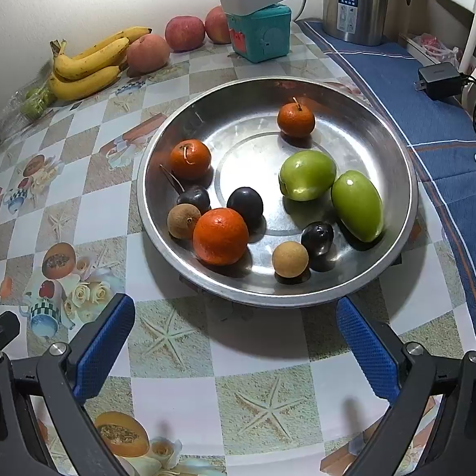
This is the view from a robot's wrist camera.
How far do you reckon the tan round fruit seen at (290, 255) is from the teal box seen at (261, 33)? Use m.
Close to 0.304m.
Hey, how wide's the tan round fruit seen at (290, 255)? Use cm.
Around 2.5cm across.
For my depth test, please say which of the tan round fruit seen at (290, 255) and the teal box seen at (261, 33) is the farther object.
The teal box is further.
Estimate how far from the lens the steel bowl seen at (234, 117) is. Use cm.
Roughly 25.3cm from the viewpoint.
